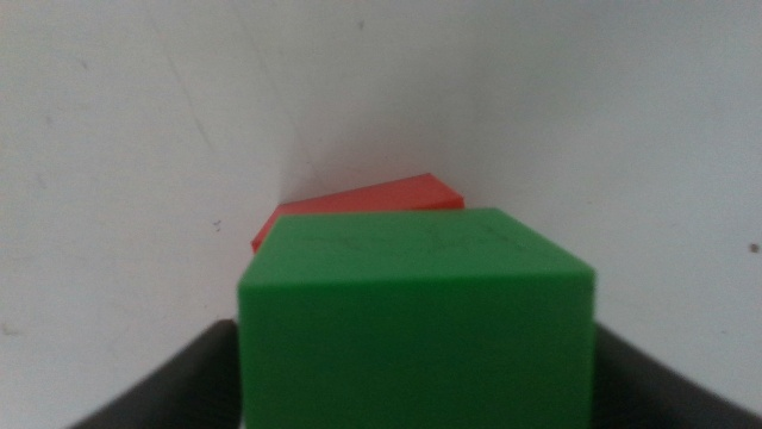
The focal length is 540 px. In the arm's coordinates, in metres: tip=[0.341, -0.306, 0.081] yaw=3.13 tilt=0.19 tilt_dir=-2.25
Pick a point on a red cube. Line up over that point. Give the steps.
Red cube: pixel (356, 199)
Going straight down, the gripper lands at: (398, 355)
Gap right in the picture: about -0.004 m
Gap up in the picture: about 0.026 m
Picture right, in the arm's axes = (cos(yaw), sin(yaw)) = (cos(3.13), sin(3.13)) = (-1.000, 0.012)
Picture up, in the arm's axes = (-sin(yaw), cos(yaw)) = (-0.012, -1.000)
Move = gap right * picture right + gap up * picture up = -0.004 * (-1.000, 0.012) + 0.026 * (-0.012, -1.000) = (0.004, -0.026) m
New position = tip + move = (0.341, -0.306) + (0.004, -0.026) = (0.345, -0.332) m
Distance to move = sqrt(0.004^2 + (-0.026)^2) = 0.026 m
Lined up before moving (within 0.02 m)? 0.026 >= 0.02, so no
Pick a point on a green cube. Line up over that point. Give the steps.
Green cube: pixel (416, 322)
Going straight down, the gripper lands at: (398, 355)
Gap right in the picture: about 0.001 m
Gap up in the picture: about 0.019 m
Picture right, in the arm's axes = (cos(yaw), sin(yaw)) = (cos(3.13), sin(3.13)) = (-1.000, 0.012)
Picture up, in the arm's axes = (-sin(yaw), cos(yaw)) = (-0.012, -1.000)
Move = gap right * picture right + gap up * picture up = 0.001 * (-1.000, 0.012) + 0.019 * (-0.012, -1.000) = (-0.001, -0.019) m
New position = tip + move = (0.341, -0.306) + (-0.001, -0.019) = (0.340, -0.325) m
Distance to move = sqrt((-0.001)^2 + (-0.019)^2) = 0.019 m
Lined up before moving (within 0.02 m)? 0.019 < 0.02, so yes
